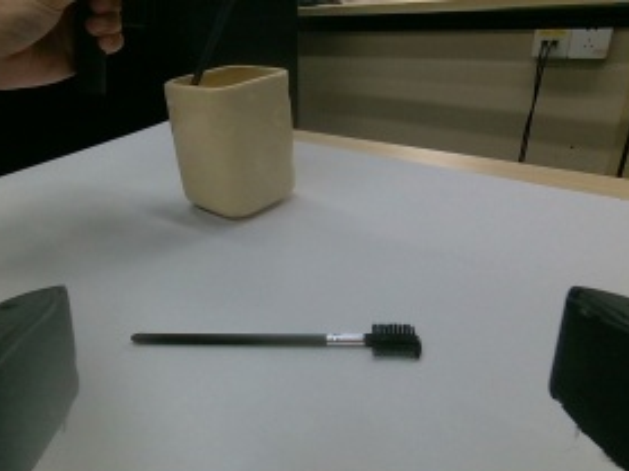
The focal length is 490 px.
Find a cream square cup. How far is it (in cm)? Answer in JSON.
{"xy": [231, 113], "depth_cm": 36.8}
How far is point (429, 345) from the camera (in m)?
0.26
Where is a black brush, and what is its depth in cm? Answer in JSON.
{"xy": [393, 341], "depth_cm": 26.1}
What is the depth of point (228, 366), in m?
0.26
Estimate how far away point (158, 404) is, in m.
0.24
